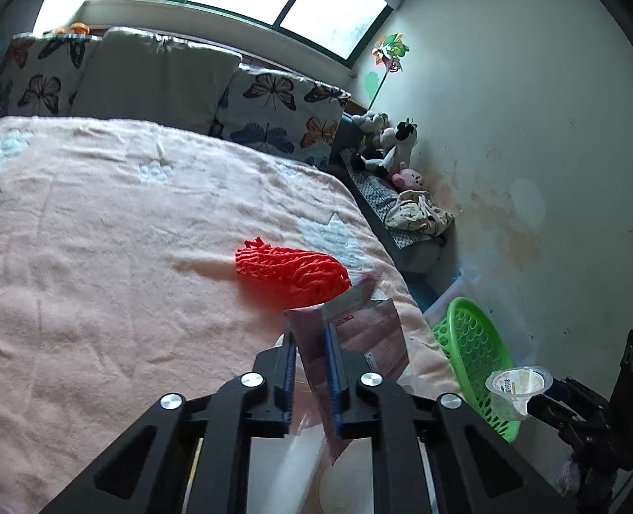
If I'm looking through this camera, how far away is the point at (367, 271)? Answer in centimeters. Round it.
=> Somewhere near 33 centimeters.
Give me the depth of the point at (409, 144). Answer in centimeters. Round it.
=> About 116 centimeters.
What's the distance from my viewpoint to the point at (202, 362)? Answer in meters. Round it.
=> Roughly 0.15 meters.
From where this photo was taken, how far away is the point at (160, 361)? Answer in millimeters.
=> 131 millimeters.
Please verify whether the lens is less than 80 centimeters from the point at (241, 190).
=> Yes.
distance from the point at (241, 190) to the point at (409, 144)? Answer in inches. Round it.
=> Close to 44 inches.
